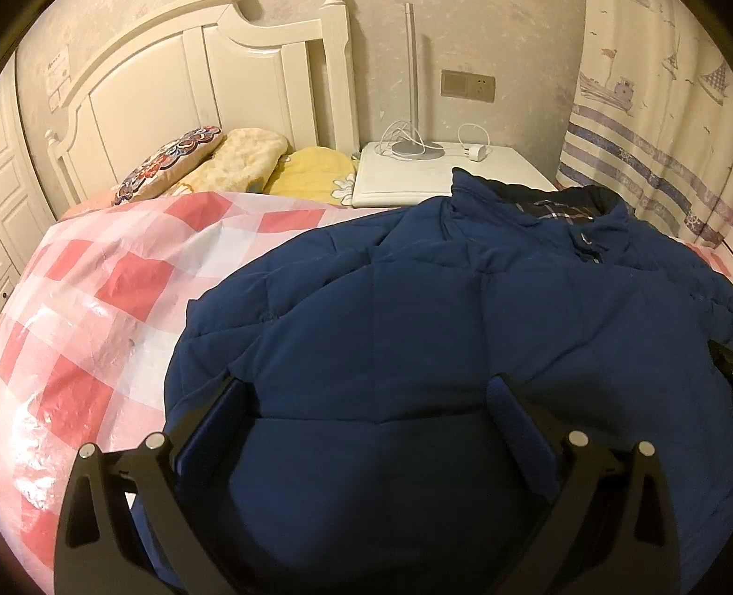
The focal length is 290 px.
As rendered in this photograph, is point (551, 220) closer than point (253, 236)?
Yes

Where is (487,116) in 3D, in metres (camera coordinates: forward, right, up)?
(0.737, 0.392, 0.585)

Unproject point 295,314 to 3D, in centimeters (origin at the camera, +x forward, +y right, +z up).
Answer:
(12.2, -3.1, -0.7)

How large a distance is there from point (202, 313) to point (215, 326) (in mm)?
14

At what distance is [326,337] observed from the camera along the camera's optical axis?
115mm

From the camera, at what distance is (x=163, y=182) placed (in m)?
0.514

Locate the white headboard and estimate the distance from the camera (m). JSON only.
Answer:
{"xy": [181, 85], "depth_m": 0.606}

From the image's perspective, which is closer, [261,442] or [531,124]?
[261,442]

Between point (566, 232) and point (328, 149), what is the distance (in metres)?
0.748

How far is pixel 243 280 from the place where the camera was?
14.2cm

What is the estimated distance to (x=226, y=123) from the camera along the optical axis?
74.1cm

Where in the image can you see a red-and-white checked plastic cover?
(111, 295)

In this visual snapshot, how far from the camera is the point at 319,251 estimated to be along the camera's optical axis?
0.182 meters

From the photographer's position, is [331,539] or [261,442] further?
[261,442]

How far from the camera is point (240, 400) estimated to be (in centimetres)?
10.2

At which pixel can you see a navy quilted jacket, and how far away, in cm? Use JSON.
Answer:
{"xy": [438, 319], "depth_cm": 12.1}

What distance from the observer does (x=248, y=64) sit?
0.595m

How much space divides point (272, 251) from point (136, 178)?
0.664 m

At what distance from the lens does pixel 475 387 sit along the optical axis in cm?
10.4

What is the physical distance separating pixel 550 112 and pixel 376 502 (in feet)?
3.654
